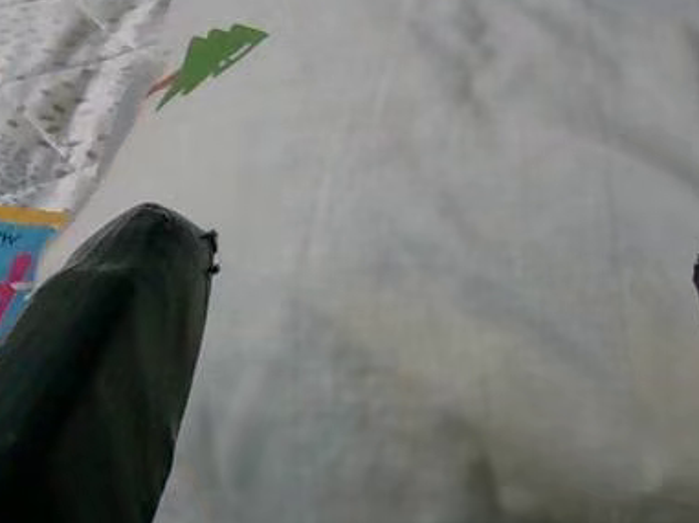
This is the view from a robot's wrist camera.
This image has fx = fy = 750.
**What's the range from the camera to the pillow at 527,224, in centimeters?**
19.1cm

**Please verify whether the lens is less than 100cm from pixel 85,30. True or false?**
true

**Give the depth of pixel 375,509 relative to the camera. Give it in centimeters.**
20.1cm

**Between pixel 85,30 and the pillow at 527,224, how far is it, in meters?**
0.454m

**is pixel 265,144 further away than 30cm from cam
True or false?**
false

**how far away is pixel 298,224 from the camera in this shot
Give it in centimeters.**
21.2cm

